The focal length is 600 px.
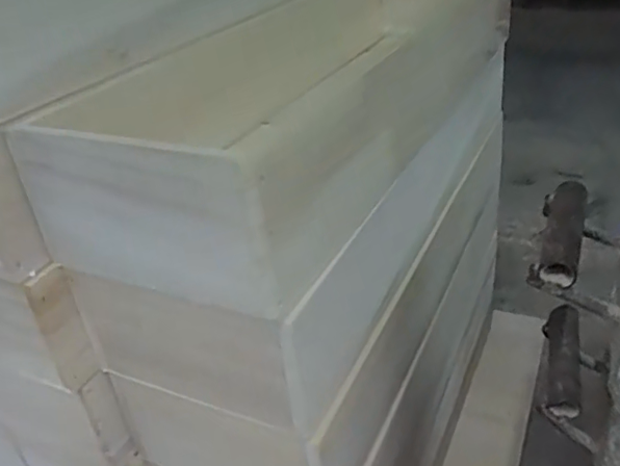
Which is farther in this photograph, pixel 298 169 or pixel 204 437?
pixel 204 437

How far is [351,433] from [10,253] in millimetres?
243

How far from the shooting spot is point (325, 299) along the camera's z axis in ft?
1.116

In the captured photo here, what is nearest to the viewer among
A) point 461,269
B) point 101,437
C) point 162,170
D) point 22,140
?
point 162,170

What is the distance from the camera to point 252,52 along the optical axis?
552mm

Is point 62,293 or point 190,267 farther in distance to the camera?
point 62,293

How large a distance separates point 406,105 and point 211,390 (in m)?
0.230

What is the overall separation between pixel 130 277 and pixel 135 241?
0.114 ft

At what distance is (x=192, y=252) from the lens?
0.975ft

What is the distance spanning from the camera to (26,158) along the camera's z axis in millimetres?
333

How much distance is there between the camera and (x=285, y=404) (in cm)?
34.3

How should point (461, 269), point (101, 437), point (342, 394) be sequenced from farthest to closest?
1. point (461, 269)
2. point (101, 437)
3. point (342, 394)

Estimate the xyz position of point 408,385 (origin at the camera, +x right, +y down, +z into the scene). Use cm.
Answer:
(8.6, 13.3, 52.0)

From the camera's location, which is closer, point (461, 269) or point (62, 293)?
point (62, 293)

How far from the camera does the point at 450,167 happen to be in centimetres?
56.5

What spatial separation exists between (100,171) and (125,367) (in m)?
0.161

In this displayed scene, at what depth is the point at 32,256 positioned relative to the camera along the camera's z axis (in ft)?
1.203

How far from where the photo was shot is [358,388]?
0.401 meters

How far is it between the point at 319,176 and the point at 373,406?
0.666ft

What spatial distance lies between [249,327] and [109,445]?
20.8cm

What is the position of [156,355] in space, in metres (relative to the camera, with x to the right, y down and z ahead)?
(-0.098, 0.078, 0.380)

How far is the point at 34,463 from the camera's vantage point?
56.6cm

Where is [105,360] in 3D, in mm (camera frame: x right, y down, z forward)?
(-141, 88, 412)
